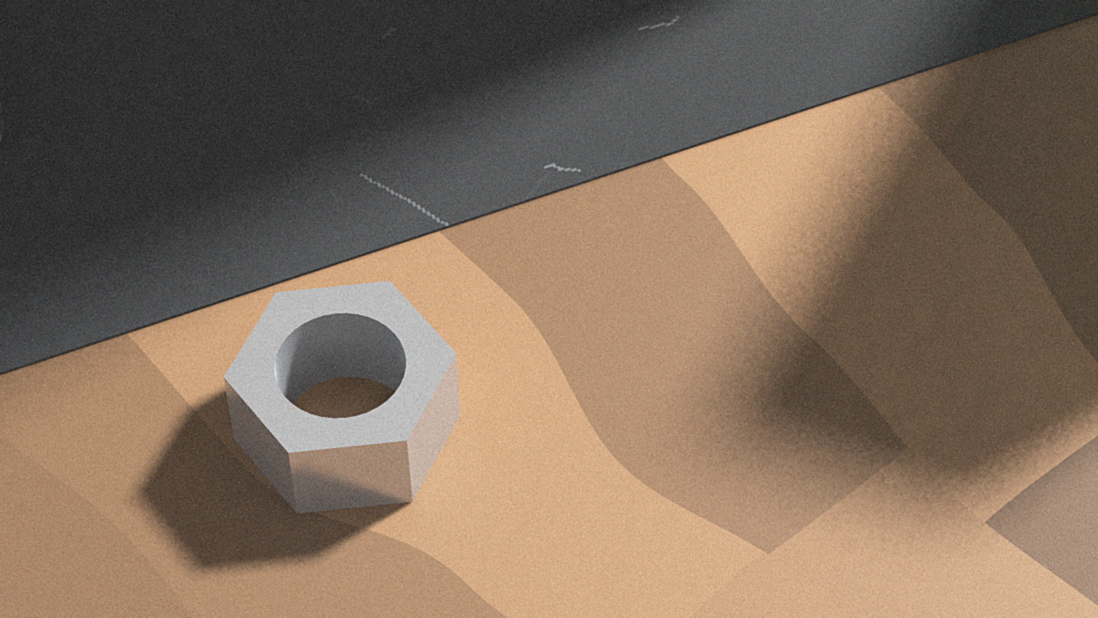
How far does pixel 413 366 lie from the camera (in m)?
0.490

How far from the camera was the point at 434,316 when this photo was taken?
0.518 metres

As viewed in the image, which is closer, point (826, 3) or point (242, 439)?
point (242, 439)

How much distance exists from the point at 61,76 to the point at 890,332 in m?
0.156

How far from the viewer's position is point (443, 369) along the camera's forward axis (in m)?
0.490

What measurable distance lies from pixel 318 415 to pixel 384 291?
24 millimetres

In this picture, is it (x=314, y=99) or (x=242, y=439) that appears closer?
(x=242, y=439)

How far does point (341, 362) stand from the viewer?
508 mm

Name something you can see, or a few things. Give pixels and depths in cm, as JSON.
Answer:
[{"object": "nut", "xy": [334, 348], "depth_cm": 50.4}]

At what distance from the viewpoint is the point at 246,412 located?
0.489m

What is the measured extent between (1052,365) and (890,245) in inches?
1.41

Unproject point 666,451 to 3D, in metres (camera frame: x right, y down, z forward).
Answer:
(0.019, 0.023, 0.500)

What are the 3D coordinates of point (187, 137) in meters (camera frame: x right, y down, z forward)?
(-0.063, -0.030, 0.543)

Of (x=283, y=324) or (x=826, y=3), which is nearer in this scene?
(x=283, y=324)

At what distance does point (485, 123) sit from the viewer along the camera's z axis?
21.40 inches

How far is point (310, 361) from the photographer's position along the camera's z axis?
0.504 metres

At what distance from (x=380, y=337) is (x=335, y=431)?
0.075ft

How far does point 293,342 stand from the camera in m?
0.497
